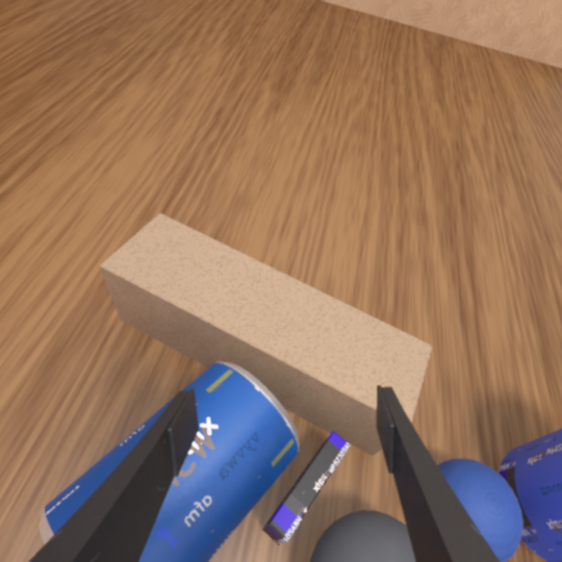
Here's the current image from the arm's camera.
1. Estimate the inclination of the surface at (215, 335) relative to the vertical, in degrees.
0
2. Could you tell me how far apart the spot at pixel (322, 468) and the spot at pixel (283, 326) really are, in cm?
8.5
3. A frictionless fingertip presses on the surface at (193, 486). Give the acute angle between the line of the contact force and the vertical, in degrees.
19
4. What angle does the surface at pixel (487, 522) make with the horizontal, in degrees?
22
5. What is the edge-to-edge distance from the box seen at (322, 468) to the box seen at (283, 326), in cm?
1.1
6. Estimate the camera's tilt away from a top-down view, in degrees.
38
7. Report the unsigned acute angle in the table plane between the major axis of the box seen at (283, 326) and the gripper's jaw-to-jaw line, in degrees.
25
